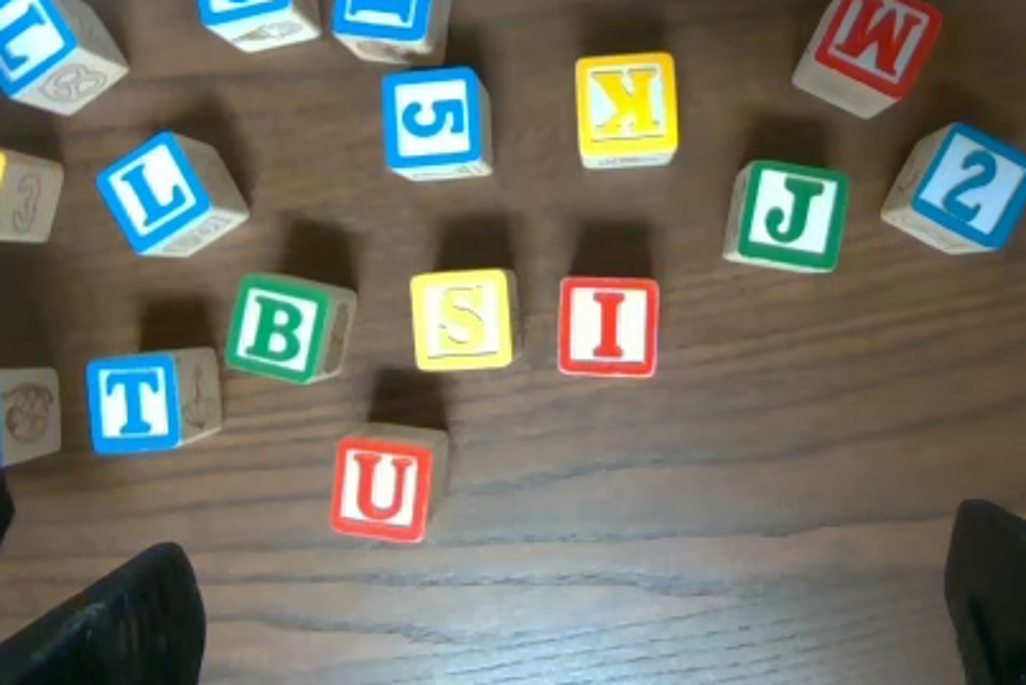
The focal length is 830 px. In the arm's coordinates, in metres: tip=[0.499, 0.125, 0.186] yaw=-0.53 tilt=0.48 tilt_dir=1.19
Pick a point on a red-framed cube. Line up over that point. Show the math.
Red-framed cube: at (609, 306)
Where the gripper would land: (592, 422)
Gap right in the image: about 0.005 m
Gap up in the image: about 0.039 m
Image right, in the arm's axes = (cos(yaw), sin(yaw)) = (cos(-0.53), sin(-0.53)) = (0.863, -0.506)
Image up, in the arm's axes = (-sin(yaw), cos(yaw)) = (0.506, 0.863)
Move = gap right * image right + gap up * image up = 0.005 * (0.863, -0.506) + 0.039 * (0.506, 0.863) = (0.024, 0.031) m
New position = tip + move = (0.499, 0.125) + (0.024, 0.031) = (0.523, 0.156) m
Distance to move = sqrt(0.024^2 + 0.031^2) = 0.039 m
Lined up to begin with (within 0.02 m)? 0.039 >= 0.02, so no
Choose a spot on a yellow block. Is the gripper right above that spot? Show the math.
Yellow block: at (462, 299)
Where the gripper would land: (592, 422)
Gap right in the image: about -0.040 m
Gap up in the image: about 0.041 m
Image right, in the arm's axes = (cos(yaw), sin(yaw)) = (cos(-0.53), sin(-0.53)) = (0.863, -0.506)
Image up, in the arm's axes = (-sin(yaw), cos(yaw)) = (0.506, 0.863)
Move = gap right * image right + gap up * image up = -0.040 * (0.863, -0.506) + 0.041 * (0.506, 0.863) = (-0.014, 0.056) m
New position = tip + move = (0.499, 0.125) + (-0.014, 0.056) = (0.485, 0.181) m
Distance to move = sqrt((-0.014)^2 + 0.056^2) = 0.058 m
Lined up (within 0.02 m)? 0.058 >= 0.02, so no
